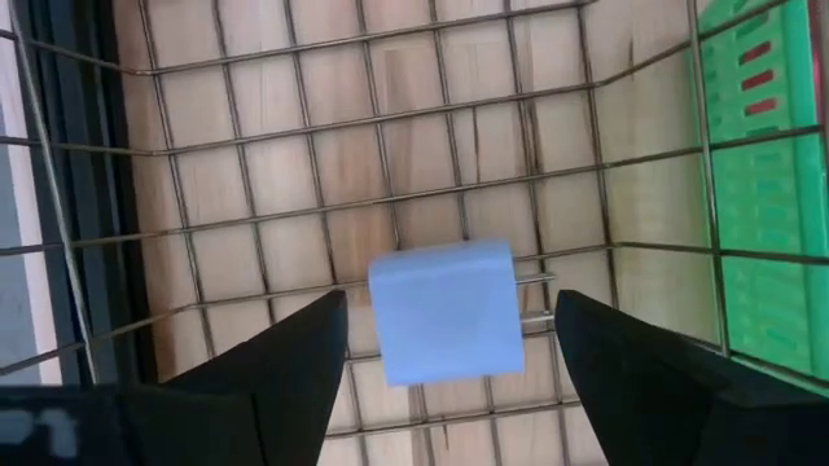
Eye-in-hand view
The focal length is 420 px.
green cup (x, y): no green cup in this image
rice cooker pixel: no rice cooker visible
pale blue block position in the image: 444,312
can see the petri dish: false
